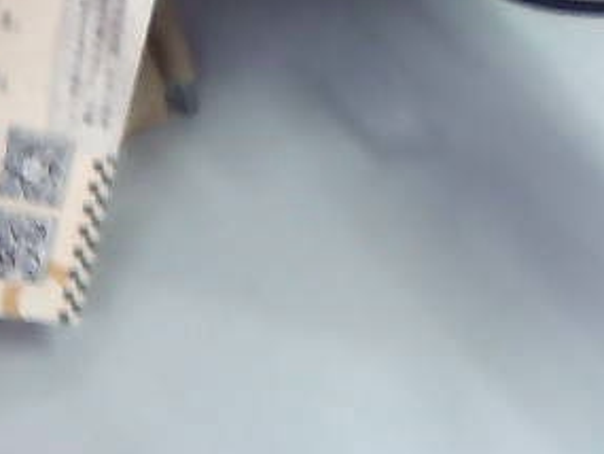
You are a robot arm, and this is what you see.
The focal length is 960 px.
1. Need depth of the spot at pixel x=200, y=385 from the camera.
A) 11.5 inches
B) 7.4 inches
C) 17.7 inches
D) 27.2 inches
A)
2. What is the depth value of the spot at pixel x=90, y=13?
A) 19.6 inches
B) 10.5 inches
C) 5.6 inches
B)
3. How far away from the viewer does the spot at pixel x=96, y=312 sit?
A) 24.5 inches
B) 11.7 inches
B)
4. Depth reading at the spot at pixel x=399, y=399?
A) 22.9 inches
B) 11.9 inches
B)
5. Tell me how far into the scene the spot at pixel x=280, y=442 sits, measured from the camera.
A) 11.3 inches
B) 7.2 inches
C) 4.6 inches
A)
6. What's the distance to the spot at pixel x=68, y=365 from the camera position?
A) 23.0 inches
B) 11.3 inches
B)
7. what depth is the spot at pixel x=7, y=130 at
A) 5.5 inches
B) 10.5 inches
B)
